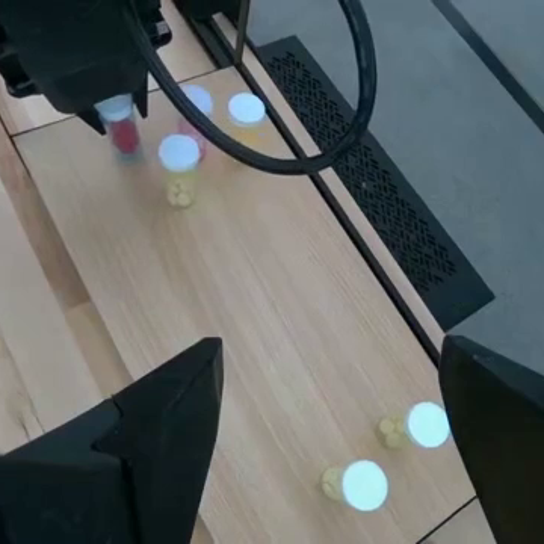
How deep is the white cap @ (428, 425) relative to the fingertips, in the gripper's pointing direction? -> 0.159 metres
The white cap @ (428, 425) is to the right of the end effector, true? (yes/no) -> yes
